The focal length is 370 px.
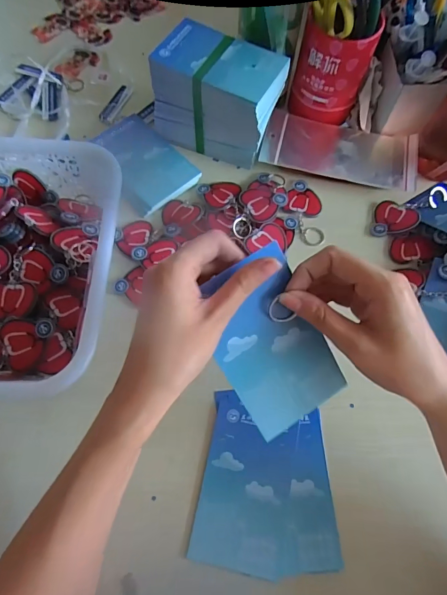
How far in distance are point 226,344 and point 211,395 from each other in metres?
0.127

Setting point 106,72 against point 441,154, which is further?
point 106,72

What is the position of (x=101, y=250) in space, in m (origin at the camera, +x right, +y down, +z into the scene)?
(-0.115, -0.044, 0.353)

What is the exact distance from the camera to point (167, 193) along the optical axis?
463mm

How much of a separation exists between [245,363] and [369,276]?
105 millimetres

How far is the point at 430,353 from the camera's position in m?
0.239

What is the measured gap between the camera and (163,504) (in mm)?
341

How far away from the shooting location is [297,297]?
0.850 ft

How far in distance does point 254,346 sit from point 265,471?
0.484ft

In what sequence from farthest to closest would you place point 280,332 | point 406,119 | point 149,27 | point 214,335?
point 149,27, point 406,119, point 280,332, point 214,335

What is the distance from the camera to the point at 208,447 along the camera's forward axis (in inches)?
14.13

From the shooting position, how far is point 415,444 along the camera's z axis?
34.6 centimetres

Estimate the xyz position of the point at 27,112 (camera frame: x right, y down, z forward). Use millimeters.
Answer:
(-268, -254, 513)

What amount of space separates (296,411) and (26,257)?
0.986 ft

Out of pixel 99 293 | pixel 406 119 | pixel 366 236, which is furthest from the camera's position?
pixel 406 119

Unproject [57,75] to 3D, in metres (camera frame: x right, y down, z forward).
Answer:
(-0.244, -0.325, 0.549)

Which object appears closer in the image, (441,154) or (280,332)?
(280,332)

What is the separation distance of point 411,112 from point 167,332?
0.496 metres

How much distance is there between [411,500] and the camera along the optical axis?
1.123 feet

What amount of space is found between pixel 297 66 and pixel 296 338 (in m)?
0.396

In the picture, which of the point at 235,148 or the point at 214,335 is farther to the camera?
the point at 235,148

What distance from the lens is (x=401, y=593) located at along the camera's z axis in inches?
13.10

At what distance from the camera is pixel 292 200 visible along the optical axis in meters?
0.471
